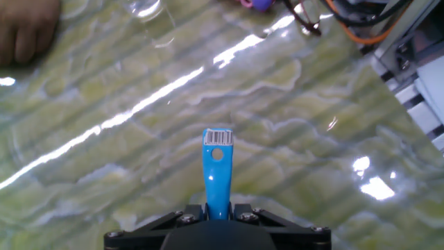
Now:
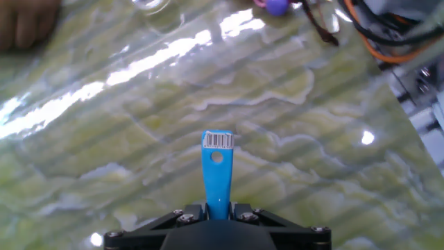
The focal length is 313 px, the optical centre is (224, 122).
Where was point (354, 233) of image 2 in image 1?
[356, 209]
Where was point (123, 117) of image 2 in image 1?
[121, 117]
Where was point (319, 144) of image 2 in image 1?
[311, 125]
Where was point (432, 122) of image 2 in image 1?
[416, 96]
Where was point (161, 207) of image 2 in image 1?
[162, 201]
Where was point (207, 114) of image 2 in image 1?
[202, 107]
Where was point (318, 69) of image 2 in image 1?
[304, 57]
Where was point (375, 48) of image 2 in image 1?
[355, 34]
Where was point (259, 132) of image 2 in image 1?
[253, 120]
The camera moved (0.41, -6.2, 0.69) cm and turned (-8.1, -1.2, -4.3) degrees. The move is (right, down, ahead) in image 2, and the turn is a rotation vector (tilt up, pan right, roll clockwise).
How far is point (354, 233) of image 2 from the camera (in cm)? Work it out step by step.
In image 1: (356, 209)
Lens distortion: small
Without the rotation = (356, 209) rotated by (8.1, 1.2, 4.3) degrees = (354, 173)
Parallax in y = 173 - 233 = -60 px
Pixels from centre = 173 - 122 = 51 px
Depth = (focal length * move down - pixels from centre * move ahead) / parallax = (313 * (-6.2) - 51 * 0.69) / (-60) = (-1940.6 - 35.19) / (-60) = -1975.79 / (-60) = 32.9 cm
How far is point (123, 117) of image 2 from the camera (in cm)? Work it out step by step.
In image 1: (121, 117)
Lens distortion: small
Without the rotation = (121, 117) rotated by (8.1, 1.2, 4.3) degrees = (129, 65)
Parallax in y = 65 - 117 = -52 px
Pixels from centre = 65 - 122 = -57 px
Depth = (focal length * move down - pixels from centre * move ahead) / parallax = (313 * (-6.2) - (-57) * 0.69) / (-52) = (-1940.6 - (-39.33)) / (-52) = -1901.27 / (-52) = 36.6 cm
